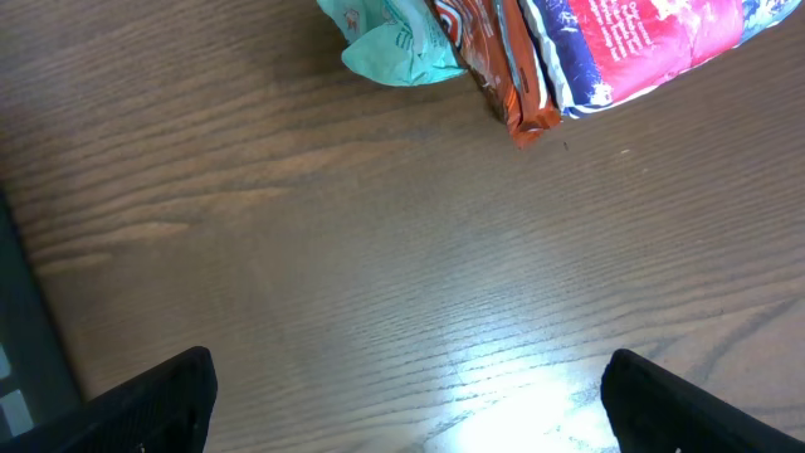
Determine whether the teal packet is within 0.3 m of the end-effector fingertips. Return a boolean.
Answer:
True
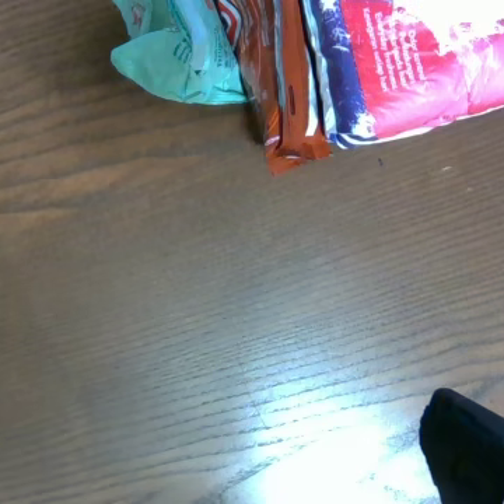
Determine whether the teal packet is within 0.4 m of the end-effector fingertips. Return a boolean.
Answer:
True
